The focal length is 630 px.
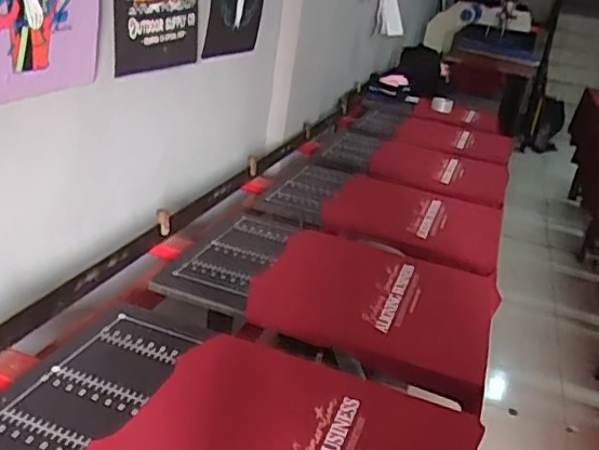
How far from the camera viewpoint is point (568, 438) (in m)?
2.51

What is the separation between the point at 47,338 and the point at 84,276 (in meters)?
0.16

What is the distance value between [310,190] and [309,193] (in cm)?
1.5

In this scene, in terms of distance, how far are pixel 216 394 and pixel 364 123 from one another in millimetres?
2196

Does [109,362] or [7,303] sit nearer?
[109,362]

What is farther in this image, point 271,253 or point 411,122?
point 411,122

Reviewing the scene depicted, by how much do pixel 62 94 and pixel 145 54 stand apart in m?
0.23

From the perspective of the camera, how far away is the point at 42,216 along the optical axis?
1.12m

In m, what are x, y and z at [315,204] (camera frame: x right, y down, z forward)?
(0.044, -0.056, 1.736)

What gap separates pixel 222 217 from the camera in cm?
153.3

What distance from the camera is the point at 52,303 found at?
3.297 feet

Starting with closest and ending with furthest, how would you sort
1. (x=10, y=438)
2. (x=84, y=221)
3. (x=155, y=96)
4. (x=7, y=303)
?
(x=10, y=438) → (x=7, y=303) → (x=84, y=221) → (x=155, y=96)

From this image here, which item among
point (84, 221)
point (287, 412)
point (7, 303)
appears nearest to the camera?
point (287, 412)

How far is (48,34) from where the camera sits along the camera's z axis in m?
0.99

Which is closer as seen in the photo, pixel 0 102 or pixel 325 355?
pixel 0 102

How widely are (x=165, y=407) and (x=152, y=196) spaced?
0.86 m

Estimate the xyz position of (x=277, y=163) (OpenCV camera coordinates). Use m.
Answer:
(-0.070, -0.193, 1.979)

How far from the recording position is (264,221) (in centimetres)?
152.1

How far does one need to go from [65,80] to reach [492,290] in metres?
0.98

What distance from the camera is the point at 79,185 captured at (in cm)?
120.4

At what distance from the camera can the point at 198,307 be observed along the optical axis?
1139 mm

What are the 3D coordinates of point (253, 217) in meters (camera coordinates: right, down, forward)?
(-0.113, -0.017, 1.538)

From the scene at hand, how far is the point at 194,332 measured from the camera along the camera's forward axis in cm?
106.0
